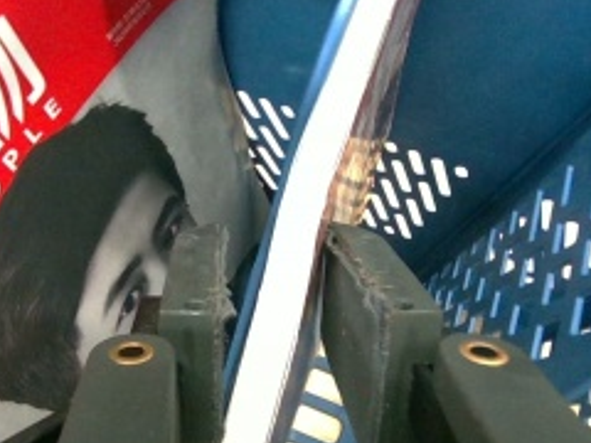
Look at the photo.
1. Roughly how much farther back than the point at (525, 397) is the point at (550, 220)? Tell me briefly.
About 12.6cm further away.
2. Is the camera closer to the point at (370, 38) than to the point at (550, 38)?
yes
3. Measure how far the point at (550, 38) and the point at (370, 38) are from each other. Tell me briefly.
Roughly 11.3cm.
